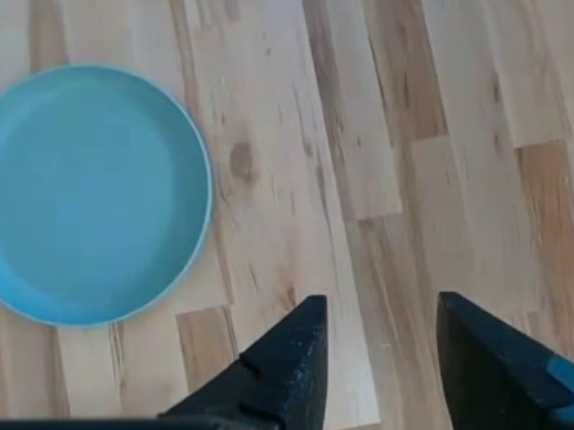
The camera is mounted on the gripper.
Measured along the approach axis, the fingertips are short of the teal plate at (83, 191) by 25.9 cm.
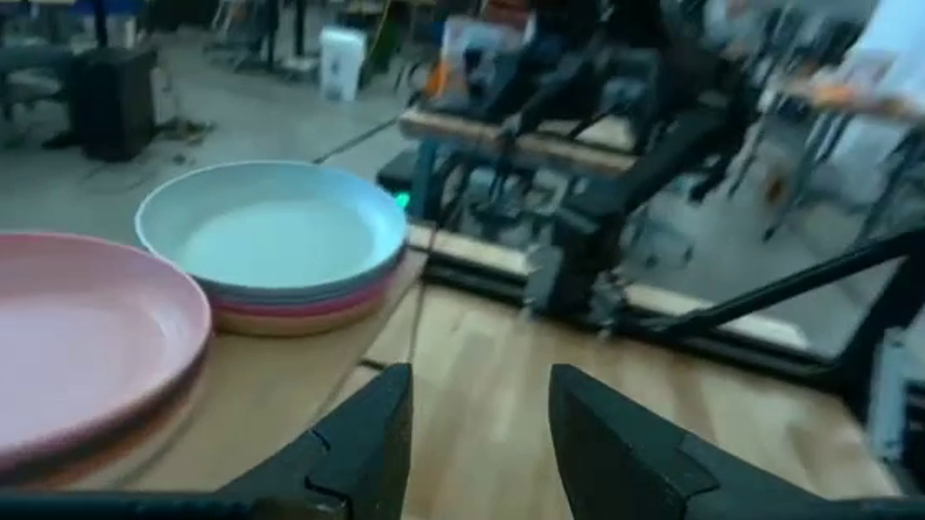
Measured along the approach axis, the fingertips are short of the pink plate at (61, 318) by 17.9 cm.
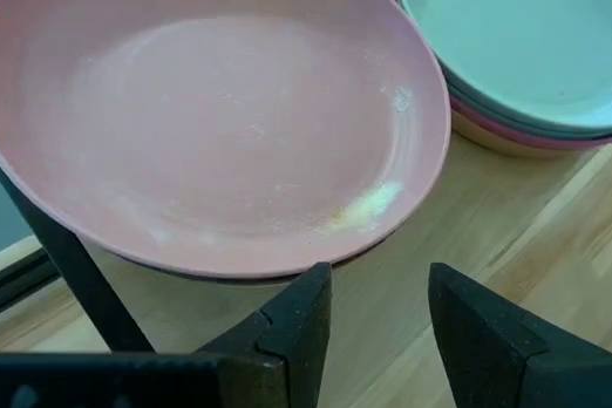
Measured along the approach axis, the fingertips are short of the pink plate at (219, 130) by 8.7 cm.
